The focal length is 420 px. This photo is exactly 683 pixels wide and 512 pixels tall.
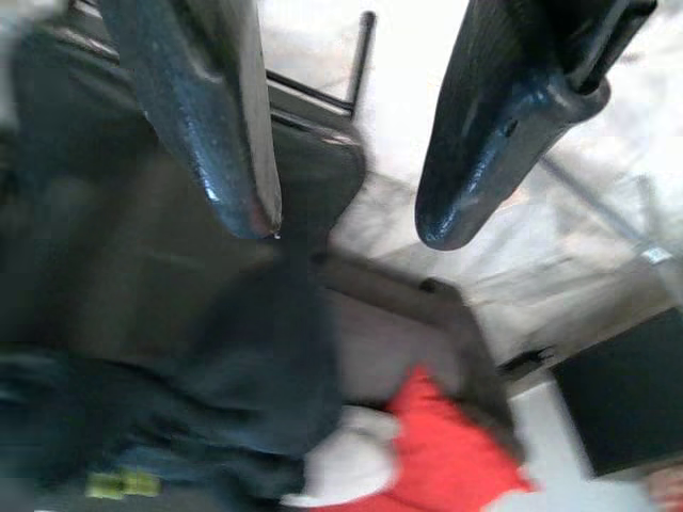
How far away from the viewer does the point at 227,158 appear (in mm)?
67

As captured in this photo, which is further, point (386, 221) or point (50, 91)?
point (386, 221)

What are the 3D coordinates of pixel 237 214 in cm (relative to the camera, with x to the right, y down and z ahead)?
(-2.0, -0.9, 8.4)

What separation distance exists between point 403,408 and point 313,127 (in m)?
0.622

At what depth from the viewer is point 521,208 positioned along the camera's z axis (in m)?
0.943

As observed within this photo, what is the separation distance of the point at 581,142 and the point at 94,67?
2.764ft

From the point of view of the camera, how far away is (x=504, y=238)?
3.315ft

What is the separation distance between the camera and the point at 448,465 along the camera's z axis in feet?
2.783

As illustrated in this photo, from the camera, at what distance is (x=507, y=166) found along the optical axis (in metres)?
0.067

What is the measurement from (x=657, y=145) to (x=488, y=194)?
1022mm

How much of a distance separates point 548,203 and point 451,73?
3.173 ft

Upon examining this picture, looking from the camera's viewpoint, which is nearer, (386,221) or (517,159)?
(517,159)

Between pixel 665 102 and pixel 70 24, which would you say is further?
pixel 665 102

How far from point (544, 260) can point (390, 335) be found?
49.6 centimetres

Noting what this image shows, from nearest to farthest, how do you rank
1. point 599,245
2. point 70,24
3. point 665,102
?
point 70,24 < point 665,102 < point 599,245

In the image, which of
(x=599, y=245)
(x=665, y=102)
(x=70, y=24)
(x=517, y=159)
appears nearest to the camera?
(x=517, y=159)

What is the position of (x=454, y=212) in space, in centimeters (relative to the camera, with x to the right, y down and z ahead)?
(2.2, -1.0, 8.2)

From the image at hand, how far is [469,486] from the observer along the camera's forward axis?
0.852m

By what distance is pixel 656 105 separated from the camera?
31.70 inches

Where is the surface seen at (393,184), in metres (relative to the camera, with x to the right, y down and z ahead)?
(0.108, -0.162, 0.882)

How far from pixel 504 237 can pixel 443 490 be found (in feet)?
1.867

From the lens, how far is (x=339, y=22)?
2.128ft

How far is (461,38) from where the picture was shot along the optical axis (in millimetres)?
73
